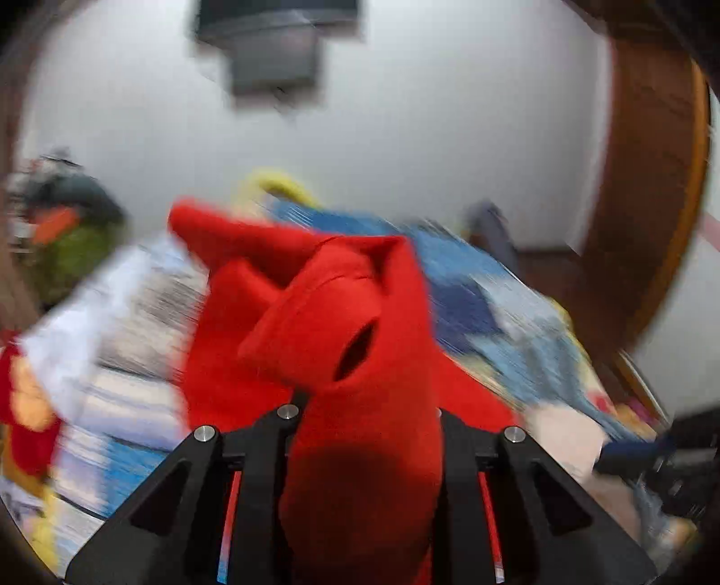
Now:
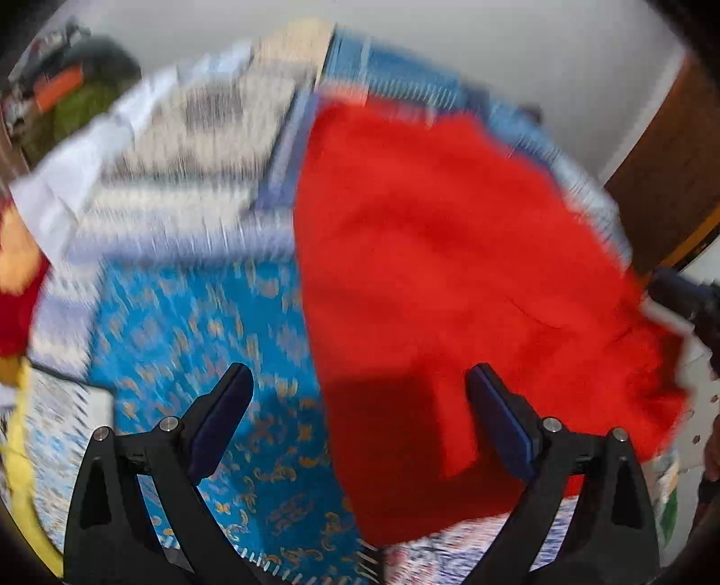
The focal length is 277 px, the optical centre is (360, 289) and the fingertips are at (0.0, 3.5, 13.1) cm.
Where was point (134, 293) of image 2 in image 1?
[132, 464]
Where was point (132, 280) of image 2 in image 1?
[128, 455]
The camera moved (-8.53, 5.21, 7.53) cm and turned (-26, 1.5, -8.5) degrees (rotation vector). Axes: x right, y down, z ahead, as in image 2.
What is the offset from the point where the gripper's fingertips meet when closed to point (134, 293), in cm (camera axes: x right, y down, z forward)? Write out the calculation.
Match in image 1: (132, 464)
Lens distortion: too large to triangulate
Depth by eye ≈ 18.4 cm
Right of the camera ≈ -20.0 cm
Down from the camera ≈ 0.3 cm
Offset = (right, down, depth) - fingertips = (-20.0, 0.3, 18.4) - (0.0, 3.5, 13.1) = (-20.0, -3.2, 5.3) cm
Is that point where the fingertips would close? no
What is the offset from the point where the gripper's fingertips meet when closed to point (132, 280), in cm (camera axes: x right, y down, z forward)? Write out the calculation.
Match in image 1: (128, 455)
Lens distortion: too large to triangulate
Depth by eye ≈ 18.6 cm
Right of the camera ≈ -20.6 cm
Down from the camera ≈ -0.8 cm
Offset = (right, down, depth) - fingertips = (-20.6, -0.8, 18.6) - (0.0, 3.5, 13.1) = (-20.6, -4.3, 5.5) cm
Is that point where the fingertips would close? no
